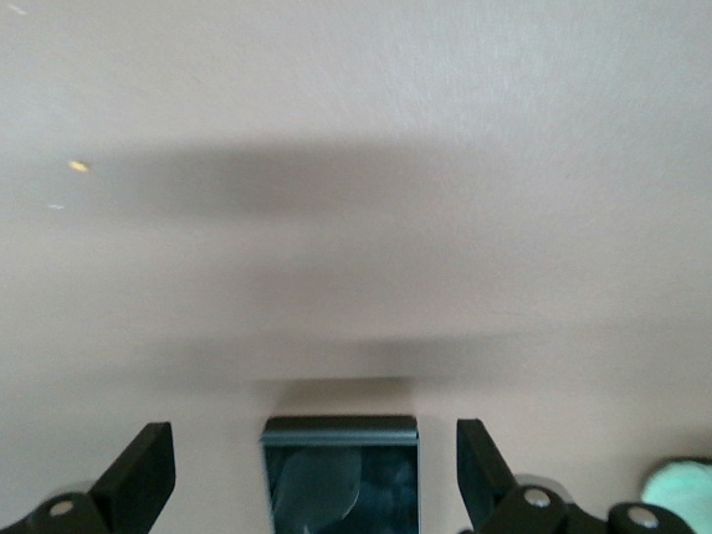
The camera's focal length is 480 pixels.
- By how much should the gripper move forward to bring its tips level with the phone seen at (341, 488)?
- 5.6 centimeters along the approach axis.
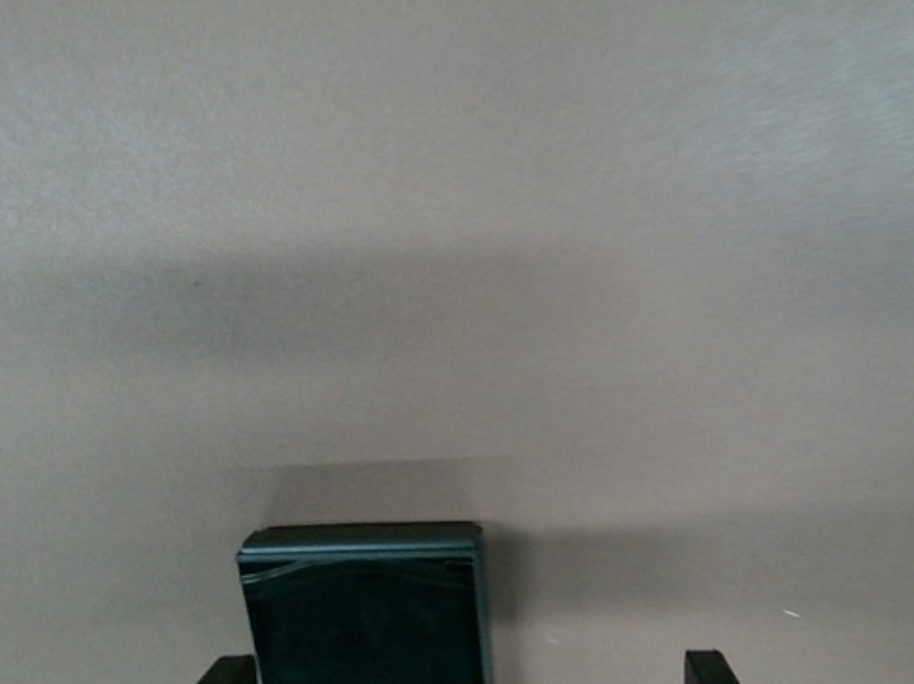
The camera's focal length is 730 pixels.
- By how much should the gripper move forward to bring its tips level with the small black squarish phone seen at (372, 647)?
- 4.9 centimeters along the approach axis.
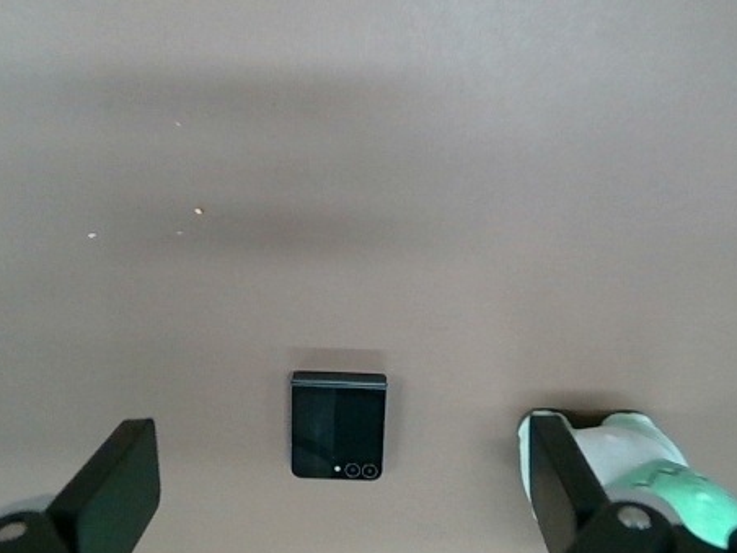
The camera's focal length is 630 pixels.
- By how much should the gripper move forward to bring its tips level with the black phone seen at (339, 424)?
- 29.7 centimeters along the approach axis.
